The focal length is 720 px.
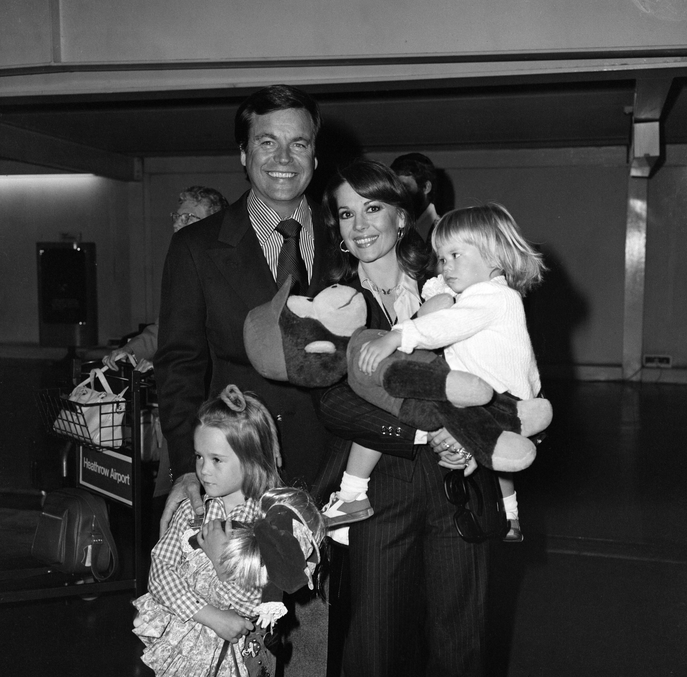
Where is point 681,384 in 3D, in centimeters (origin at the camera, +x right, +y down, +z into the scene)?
(423, 57, 898)

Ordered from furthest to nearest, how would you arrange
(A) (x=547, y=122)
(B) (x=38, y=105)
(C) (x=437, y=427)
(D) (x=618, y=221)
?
(D) (x=618, y=221) → (A) (x=547, y=122) → (B) (x=38, y=105) → (C) (x=437, y=427)

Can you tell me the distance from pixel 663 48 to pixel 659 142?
3.26 meters

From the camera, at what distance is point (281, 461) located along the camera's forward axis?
188cm

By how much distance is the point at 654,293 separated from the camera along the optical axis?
9.16 m

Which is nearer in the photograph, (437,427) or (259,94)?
(437,427)

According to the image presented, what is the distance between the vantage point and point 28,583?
11.2 feet

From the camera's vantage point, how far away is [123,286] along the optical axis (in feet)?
33.8

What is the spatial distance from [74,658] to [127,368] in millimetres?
1227

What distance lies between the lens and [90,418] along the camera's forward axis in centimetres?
325

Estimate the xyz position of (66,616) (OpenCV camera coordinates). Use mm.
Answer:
(-1225, 1232, 3184)

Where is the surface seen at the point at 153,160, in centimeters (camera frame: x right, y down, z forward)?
(-269, -252, 1018)

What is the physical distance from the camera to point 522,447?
4.73 ft

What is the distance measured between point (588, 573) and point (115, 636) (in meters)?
2.28

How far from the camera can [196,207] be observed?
3.84 meters

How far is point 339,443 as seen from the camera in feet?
6.05

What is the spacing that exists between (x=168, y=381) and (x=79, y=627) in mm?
1812

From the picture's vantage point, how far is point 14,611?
127 inches

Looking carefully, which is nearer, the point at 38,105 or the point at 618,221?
the point at 38,105

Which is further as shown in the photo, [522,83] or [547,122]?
[547,122]

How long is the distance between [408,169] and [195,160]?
23.6ft

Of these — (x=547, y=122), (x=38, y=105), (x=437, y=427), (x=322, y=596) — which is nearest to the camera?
(x=437, y=427)

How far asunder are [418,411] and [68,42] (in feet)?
11.4
